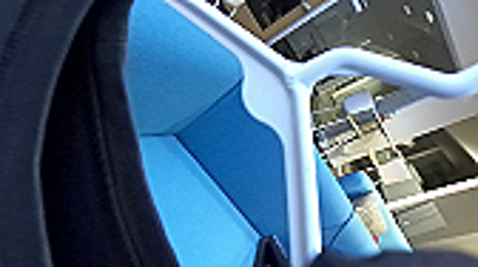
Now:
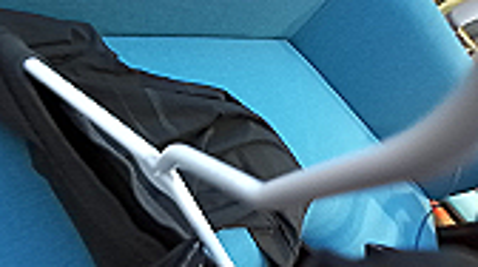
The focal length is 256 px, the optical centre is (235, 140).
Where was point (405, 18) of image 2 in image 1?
[274, 136]
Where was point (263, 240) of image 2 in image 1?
out of view
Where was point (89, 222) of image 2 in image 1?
out of view
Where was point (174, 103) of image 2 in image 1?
out of view
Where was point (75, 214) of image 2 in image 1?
out of view
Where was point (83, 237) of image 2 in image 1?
out of view
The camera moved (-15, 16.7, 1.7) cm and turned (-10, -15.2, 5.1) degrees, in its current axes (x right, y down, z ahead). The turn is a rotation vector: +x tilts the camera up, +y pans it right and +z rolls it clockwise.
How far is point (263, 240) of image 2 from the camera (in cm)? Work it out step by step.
Same point in image 1: out of view, so can't triangulate
Depth ≈ 45.0 cm
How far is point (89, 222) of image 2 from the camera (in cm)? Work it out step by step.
Same point in image 1: out of view, so can't triangulate
Depth ≈ 30.5 cm
